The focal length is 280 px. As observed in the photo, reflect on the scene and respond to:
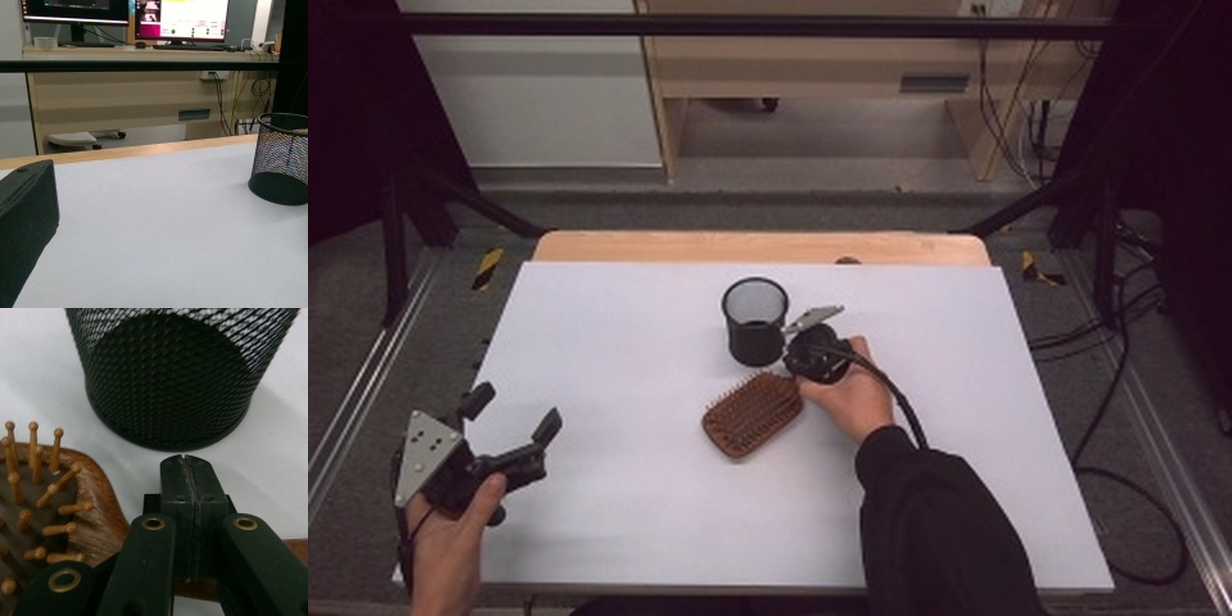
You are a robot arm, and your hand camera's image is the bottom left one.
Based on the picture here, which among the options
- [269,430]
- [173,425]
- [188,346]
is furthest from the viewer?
[269,430]

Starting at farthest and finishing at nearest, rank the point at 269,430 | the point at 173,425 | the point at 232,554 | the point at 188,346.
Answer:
the point at 269,430 > the point at 173,425 > the point at 188,346 > the point at 232,554

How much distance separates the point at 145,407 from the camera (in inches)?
4.16

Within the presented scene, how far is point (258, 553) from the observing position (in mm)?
55

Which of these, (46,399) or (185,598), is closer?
(185,598)

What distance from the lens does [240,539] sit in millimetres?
60

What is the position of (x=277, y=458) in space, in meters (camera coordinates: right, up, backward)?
(0.057, 0.001, -0.128)

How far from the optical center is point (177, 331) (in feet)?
0.250

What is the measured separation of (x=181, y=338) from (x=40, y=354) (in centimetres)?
9.7

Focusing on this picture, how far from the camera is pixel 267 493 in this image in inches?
4.74

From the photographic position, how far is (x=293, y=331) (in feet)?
0.536

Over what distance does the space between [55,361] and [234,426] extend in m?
0.096

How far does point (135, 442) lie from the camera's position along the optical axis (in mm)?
126

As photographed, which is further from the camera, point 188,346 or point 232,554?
point 188,346

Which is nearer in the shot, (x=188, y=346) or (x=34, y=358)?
(x=188, y=346)

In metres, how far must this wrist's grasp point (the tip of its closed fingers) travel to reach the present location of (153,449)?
0.022

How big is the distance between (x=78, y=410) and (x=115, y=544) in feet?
0.238

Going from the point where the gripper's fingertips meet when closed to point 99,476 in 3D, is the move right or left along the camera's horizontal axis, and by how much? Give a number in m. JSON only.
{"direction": "left", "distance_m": 0.029}

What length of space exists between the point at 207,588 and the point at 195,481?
0.110 feet

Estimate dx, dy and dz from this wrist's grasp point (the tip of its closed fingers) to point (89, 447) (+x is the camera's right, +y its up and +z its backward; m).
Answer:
(-0.040, 0.013, -0.013)

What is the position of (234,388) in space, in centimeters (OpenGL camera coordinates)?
(2.9, 2.7, -10.1)

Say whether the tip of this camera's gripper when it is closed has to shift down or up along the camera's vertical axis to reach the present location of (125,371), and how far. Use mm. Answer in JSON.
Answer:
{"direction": "up", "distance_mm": 36}

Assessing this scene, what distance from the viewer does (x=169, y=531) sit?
6.2 cm

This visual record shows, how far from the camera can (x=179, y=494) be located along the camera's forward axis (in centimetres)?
7.5

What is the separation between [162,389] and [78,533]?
0.179 feet

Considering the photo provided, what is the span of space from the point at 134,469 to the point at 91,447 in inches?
0.85

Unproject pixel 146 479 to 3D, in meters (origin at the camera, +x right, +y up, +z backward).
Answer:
(-0.003, -0.007, -0.120)
